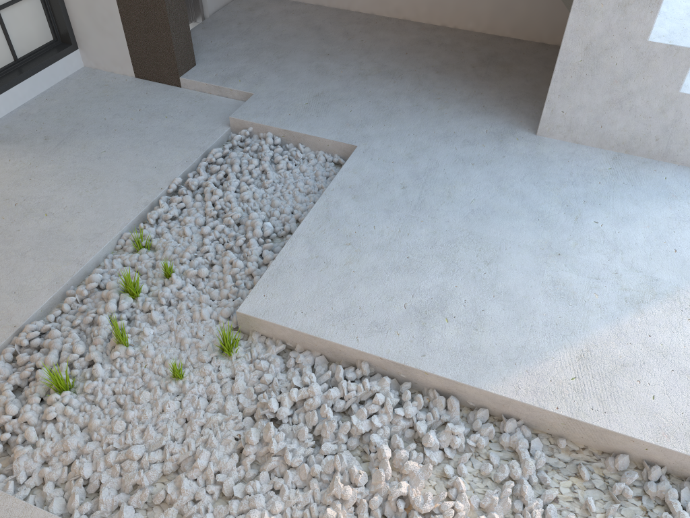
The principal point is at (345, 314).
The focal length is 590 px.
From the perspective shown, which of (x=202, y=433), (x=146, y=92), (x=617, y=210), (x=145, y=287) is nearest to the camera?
(x=202, y=433)

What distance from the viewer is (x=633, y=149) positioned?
9.29 ft

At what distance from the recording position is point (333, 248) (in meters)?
2.35

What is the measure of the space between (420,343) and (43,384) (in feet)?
4.09

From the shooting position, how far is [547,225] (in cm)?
247

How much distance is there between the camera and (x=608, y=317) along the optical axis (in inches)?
83.2

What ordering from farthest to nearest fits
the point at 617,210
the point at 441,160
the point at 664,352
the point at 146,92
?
the point at 146,92
the point at 441,160
the point at 617,210
the point at 664,352

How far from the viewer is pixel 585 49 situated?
2618 mm

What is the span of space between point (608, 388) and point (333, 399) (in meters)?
0.88

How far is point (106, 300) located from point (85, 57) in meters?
2.02

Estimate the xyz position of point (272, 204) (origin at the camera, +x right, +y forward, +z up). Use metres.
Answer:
(-0.32, 2.66, 0.49)

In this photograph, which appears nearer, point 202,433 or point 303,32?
point 202,433

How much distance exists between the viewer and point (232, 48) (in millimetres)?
3608

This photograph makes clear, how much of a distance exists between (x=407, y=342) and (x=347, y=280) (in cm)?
37

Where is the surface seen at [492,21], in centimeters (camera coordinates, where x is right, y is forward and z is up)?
(93, 376, 185)

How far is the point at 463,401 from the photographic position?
1.97 metres

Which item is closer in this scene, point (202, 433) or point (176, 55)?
point (202, 433)

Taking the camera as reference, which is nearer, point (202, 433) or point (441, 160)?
point (202, 433)

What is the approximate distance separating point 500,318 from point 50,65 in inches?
113

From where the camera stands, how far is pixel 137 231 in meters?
2.58

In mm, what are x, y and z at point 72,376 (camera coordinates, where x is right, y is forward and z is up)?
(-914, 1994, -206)

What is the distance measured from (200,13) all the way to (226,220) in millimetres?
2147

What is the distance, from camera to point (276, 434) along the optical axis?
1.86 metres
